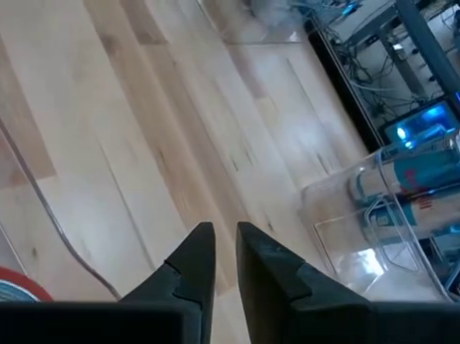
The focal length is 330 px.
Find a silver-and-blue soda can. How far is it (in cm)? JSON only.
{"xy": [420, 172], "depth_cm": 38.8}
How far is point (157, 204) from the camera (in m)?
0.285
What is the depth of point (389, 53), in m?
2.670
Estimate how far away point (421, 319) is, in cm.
3.4
